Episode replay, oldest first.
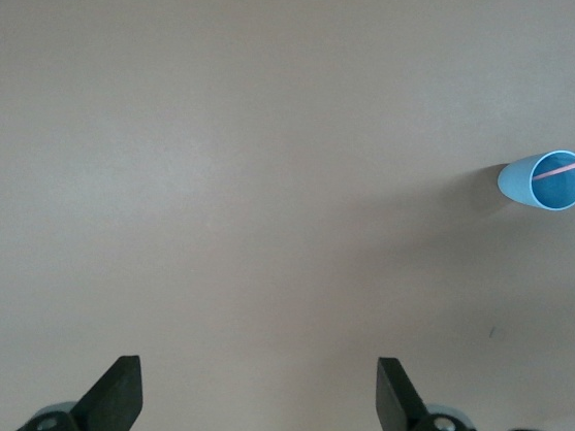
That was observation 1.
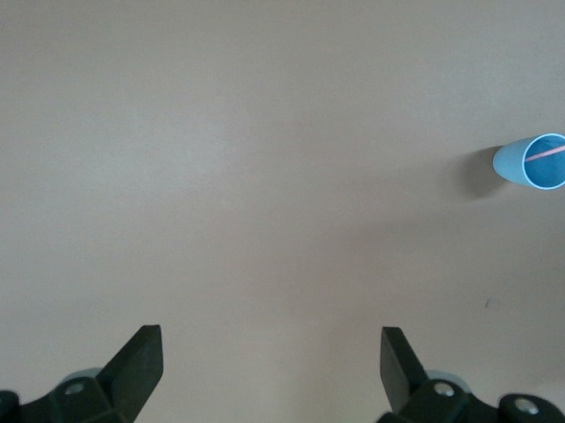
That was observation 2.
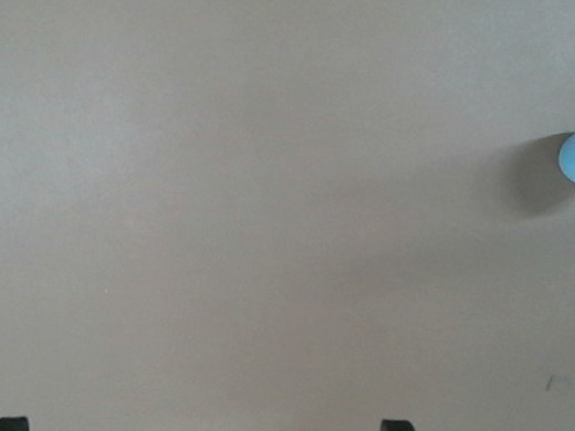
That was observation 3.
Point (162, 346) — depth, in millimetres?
about 629 mm
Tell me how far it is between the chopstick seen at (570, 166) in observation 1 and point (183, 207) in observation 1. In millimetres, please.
about 536 mm
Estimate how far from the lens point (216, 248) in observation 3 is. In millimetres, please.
about 623 mm
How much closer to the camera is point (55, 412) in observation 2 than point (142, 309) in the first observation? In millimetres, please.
538 mm
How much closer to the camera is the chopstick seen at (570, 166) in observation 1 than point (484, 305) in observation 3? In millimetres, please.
137 mm
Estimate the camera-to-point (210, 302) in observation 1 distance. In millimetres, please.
about 636 mm
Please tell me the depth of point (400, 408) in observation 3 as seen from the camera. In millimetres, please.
about 656 mm
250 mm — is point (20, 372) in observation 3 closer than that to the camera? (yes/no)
no
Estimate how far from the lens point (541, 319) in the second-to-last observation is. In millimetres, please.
about 634 mm
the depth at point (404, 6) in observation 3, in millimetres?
about 611 mm
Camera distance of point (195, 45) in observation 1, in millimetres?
about 599 mm
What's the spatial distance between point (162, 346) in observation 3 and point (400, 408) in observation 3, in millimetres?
about 269 mm
